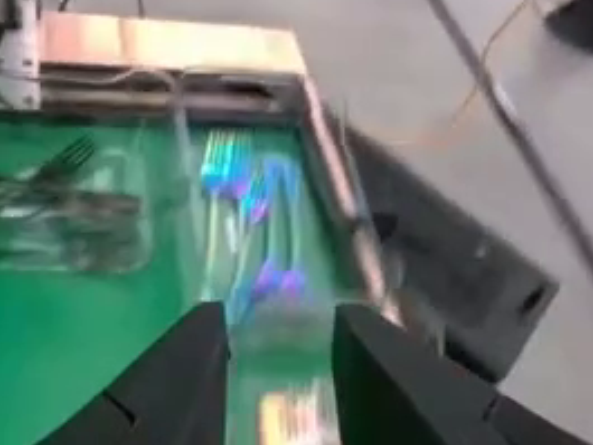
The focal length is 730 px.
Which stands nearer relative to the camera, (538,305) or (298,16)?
(538,305)

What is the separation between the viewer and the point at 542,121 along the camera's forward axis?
101.41 inches

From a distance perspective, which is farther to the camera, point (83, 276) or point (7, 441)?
point (83, 276)

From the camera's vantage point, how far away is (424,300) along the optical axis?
3.617 feet

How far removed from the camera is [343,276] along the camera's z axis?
27.90 inches

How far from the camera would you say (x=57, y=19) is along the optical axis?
0.801 meters

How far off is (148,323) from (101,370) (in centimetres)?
6.1

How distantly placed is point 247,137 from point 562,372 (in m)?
1.399

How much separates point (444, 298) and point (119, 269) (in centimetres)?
60.9

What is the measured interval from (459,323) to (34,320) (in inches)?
27.13

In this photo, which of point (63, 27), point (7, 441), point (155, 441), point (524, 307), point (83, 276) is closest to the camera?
point (155, 441)

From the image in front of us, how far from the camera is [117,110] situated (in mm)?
734

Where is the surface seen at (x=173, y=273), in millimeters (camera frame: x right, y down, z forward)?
(-115, 47, 662)

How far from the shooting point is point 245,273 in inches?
26.58

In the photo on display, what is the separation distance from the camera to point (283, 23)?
2.434 m

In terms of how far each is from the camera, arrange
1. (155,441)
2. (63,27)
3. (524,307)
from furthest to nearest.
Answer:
(524,307) → (63,27) → (155,441)

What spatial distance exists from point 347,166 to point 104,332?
32.2 centimetres

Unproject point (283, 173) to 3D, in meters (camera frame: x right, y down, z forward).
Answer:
(-0.017, -0.052, 0.770)

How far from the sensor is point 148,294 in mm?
639

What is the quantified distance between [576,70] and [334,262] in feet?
8.027

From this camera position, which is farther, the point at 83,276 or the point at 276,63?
the point at 276,63

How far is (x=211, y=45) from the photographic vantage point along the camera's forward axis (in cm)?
85.9

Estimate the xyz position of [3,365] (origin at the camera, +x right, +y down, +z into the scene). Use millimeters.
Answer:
(-234, 114, 553)
